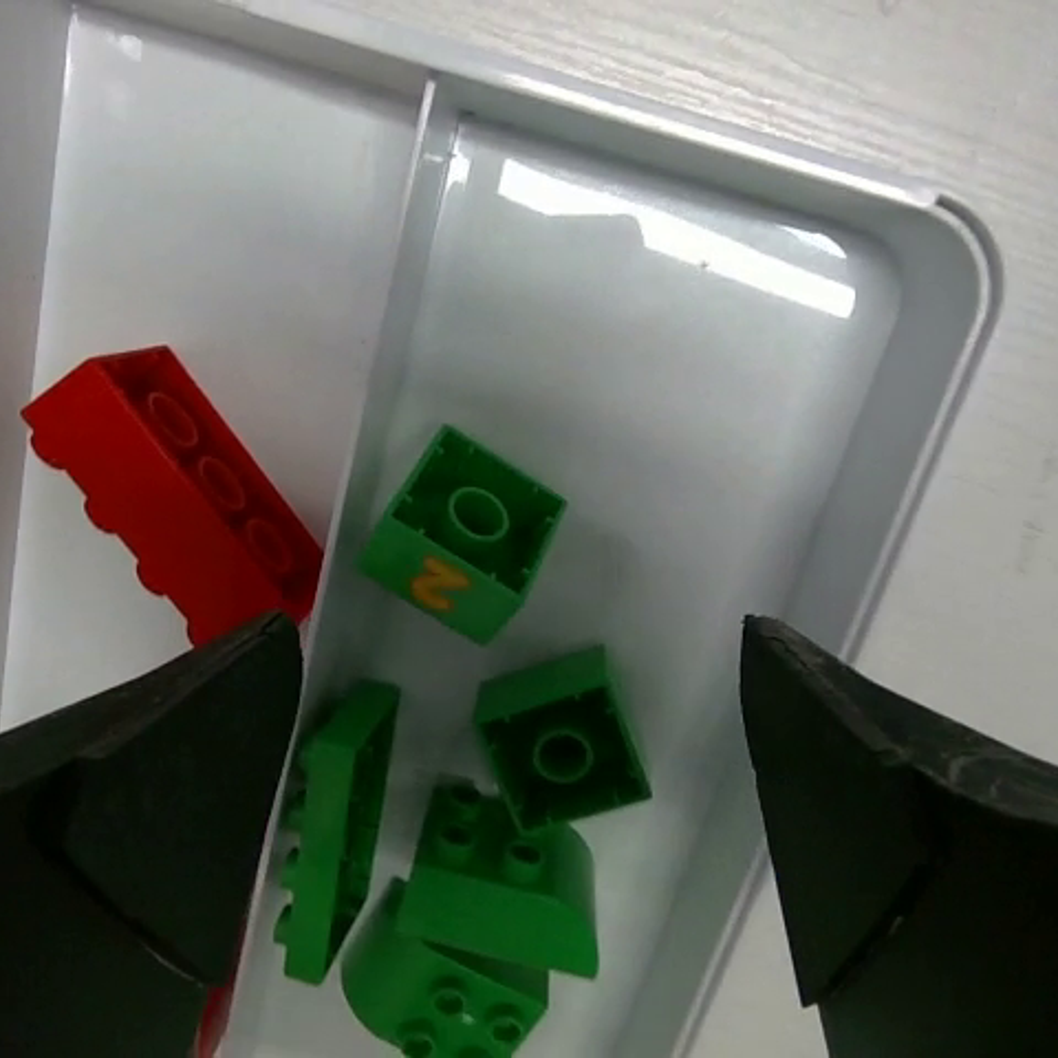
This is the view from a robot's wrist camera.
Operator: Versus the white tray located at 713,329, is the small green brick located at 552,721 further right or further left in the image?
(1) right
(2) left
Robot: 2
Operator: Choose up or down. In the frame, which way is the small green brick located at 552,721 from the white tray located at 713,329?
(1) up
(2) down
Robot: 2
Operator: Does the small green brick located at 552,721 measure less than 2 cm in width?
(1) No
(2) Yes
Robot: 1
